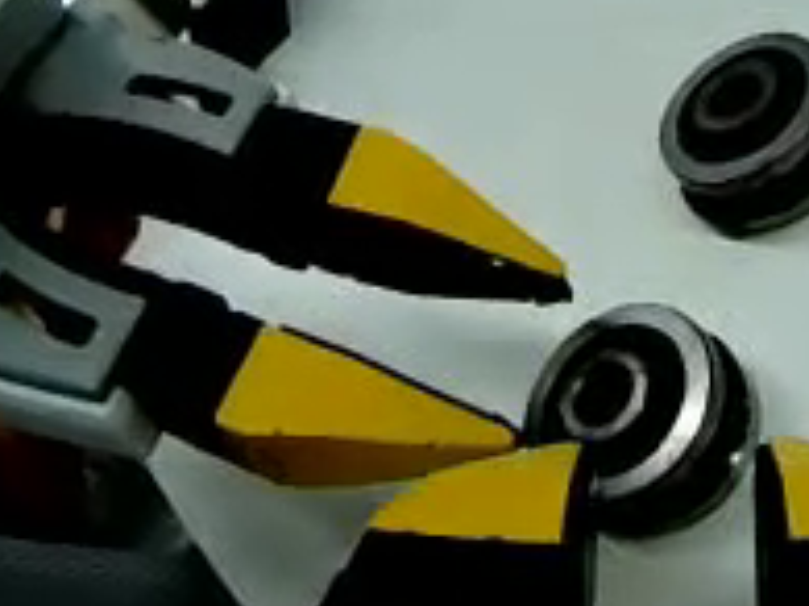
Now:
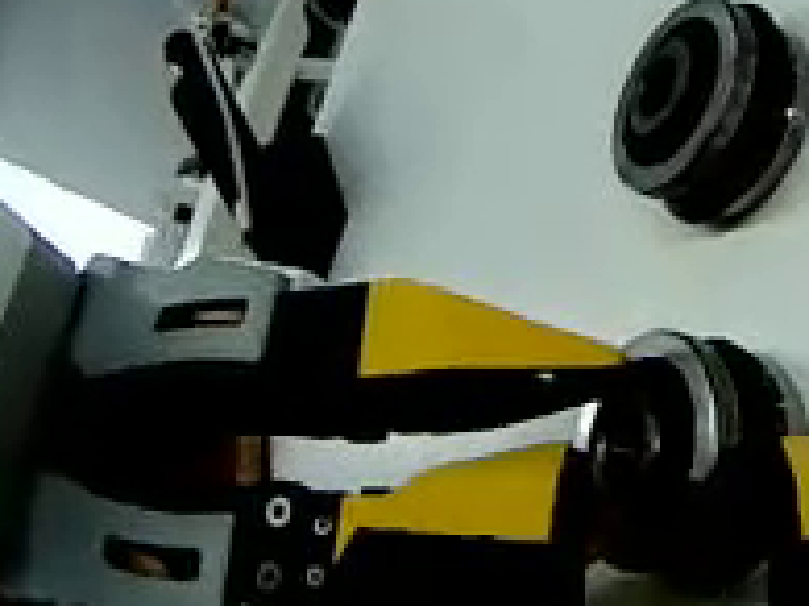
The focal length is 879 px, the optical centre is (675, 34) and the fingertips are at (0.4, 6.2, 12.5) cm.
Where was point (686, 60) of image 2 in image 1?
[770, 86]
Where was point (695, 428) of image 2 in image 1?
[680, 410]
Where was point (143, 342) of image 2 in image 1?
[111, 96]
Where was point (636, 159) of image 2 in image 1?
[688, 149]
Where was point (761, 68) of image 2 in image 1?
out of view
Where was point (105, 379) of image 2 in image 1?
[59, 117]
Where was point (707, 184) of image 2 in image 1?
[744, 198]
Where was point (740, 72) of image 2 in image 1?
out of view
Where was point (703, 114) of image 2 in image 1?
[771, 141]
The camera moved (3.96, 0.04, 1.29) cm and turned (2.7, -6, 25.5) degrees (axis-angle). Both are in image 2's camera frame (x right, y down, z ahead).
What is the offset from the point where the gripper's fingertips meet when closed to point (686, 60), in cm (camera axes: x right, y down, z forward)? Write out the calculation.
In image 1: (770, 86)
Lens distortion: small
Corrected for the turn = (770, 86) rotated by (-2.7, 6, -25.5) degrees = (885, 60)
Parallax in x = 885 - 686 = 199 px
Pixels from centre = 885 - 675 = 210 px
Depth = (focal length * move right - pixels from centre * move ahead) / parallax = (879 * 3.96 - 210 * 1.29) / 199 = (3480.84 - 270.9) / 199 = 3209.94 / 199 = 16.1 cm
Right of the camera = (x - centre x) * depth / focal length = (686 - 675) * 16.1 / 879 = 0.2 cm
Down from the camera = (y - centre y) * depth / focal length = (60 - 34) * 16.1 / 879 = 0.5 cm
Offset = (right, down, depth) - fingertips = (0.2, 0.5, 16.1) - (0.4, 6.2, 12.5) = (-0.2, -5.7, 3.6) cm
If I closed now, would that point be between the fingertips? no
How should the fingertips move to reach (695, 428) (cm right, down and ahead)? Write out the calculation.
In image 1: (680, 410)
Lens distortion: large, but it has little effect on this depth
Corrected for the turn = (680, 410) rotated by (-2.7, 6, -25.5) degrees = (948, 404)
Parallax in x = 948 - 695 = 253 px
Pixels from centre = 948 - 675 = 273 px
Depth = (focal length * move right - pixels from centre * move ahead) / parallax = (879 * 3.96 - 273 * 1.29) / 253 = (3480.84 - 352.17) / 253 = 3128.67 / 253 = 12.4 cm
Right of the camera: about 0.3 cm
Down from the camera: about 6.0 cm
Offset = (right, down, depth) - fingertips = (0.3, 6.0, 12.4) - (0.4, 6.2, 12.5) = (-0.1, -0.2, -0.1) cm
If I closed now, would that point be between the fingertips? yes
